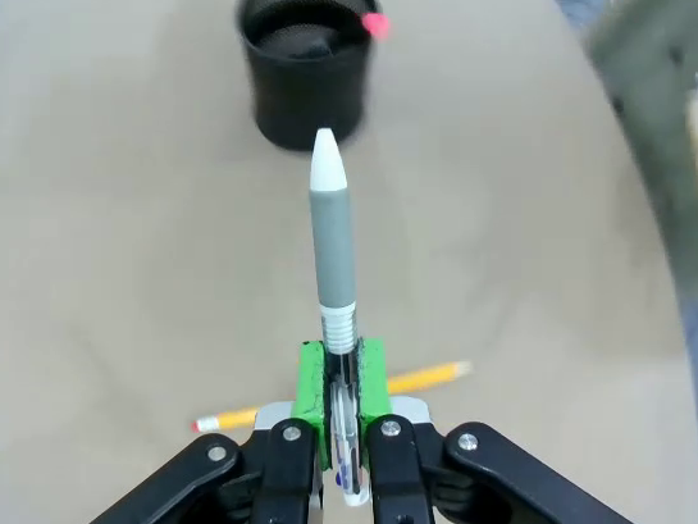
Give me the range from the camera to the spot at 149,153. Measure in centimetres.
30.8 centimetres.
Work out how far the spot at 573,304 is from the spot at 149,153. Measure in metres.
0.324 metres.
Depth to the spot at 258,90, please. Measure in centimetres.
27.4 centimetres.
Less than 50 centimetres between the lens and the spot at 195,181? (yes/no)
Yes.
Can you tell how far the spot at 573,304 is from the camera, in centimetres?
30.5 centimetres.
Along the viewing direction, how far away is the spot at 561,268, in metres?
0.312 metres.
